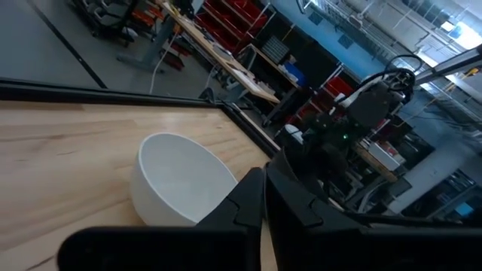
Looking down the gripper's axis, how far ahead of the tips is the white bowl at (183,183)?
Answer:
20.8 centimeters
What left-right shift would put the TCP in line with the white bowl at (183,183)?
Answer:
left 9.5 centimeters
